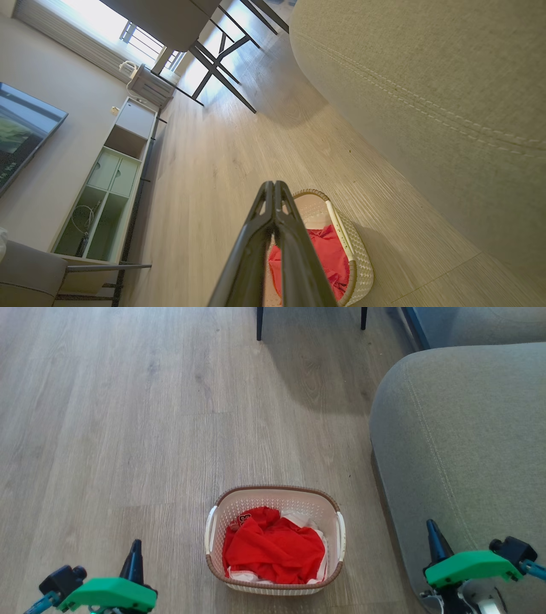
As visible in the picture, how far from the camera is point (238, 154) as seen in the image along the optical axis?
3.410 feet

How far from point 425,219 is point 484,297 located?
138 mm

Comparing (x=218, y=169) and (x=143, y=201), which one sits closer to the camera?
(x=218, y=169)

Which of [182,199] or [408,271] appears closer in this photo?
[408,271]

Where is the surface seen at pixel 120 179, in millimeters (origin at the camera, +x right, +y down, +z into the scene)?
(-1222, 226, 1673)

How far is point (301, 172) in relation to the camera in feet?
2.25

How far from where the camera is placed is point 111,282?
158.0 cm

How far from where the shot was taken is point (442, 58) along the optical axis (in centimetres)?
16.9

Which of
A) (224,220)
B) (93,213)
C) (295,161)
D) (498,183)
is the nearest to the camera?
(498,183)

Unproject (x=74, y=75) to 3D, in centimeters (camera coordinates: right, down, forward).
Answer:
(-240.0, -93.3, 247.9)

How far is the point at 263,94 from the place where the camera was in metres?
1.13

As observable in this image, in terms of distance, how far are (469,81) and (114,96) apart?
11.270ft

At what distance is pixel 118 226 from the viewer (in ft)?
5.11

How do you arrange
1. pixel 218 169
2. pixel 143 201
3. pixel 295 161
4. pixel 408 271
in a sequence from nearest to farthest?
pixel 408 271, pixel 295 161, pixel 218 169, pixel 143 201

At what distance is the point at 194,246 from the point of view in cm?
97.6

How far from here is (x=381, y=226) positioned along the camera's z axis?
0.45 meters

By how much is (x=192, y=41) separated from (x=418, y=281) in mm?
1066

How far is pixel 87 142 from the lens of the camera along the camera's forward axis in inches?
80.56

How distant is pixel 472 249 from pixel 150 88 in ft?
10.99

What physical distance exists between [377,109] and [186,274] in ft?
3.42

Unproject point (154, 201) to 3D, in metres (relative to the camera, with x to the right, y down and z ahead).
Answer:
(-0.967, 0.410, 1.722)

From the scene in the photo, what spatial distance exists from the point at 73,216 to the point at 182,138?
1.00 metres

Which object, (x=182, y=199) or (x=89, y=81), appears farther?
(x=89, y=81)
